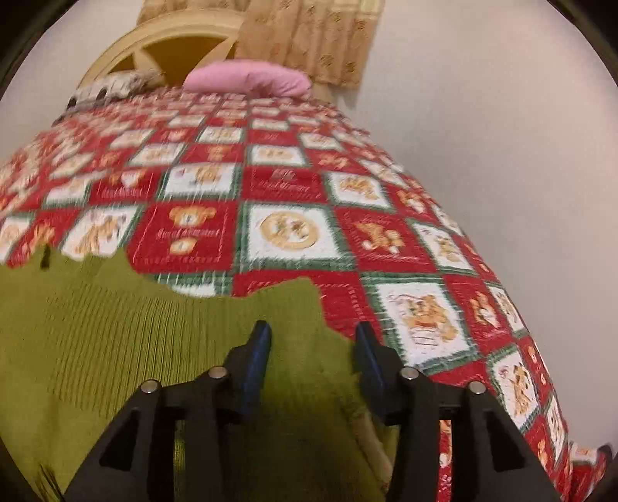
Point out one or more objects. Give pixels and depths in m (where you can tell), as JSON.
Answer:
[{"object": "quilt", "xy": [290, 185], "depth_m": 0.258}, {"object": "white wall", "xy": [502, 154]}]

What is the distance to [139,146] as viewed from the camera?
0.279 metres

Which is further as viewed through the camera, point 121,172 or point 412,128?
point 412,128

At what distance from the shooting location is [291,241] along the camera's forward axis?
7.67 inches

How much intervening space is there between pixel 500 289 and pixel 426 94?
158.1 cm

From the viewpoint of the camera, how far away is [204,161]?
27.0 centimetres

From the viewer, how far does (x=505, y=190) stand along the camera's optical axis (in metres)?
0.811

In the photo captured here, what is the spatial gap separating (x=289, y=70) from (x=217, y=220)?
1.001 metres

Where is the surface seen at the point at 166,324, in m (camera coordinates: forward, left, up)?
(0.114, 0.081, -0.032)

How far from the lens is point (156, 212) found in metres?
0.185

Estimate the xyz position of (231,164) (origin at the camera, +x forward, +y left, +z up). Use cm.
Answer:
(27.0, 10.1, 12.9)

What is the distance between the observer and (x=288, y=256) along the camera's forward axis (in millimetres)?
181

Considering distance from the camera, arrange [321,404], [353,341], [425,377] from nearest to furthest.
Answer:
[425,377] → [321,404] → [353,341]

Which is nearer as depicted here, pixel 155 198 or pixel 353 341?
pixel 353 341

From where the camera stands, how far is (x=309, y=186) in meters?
0.267

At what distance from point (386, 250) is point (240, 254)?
0.131m

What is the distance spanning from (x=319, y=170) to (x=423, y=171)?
137.5cm

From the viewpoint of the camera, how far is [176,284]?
0.142 m
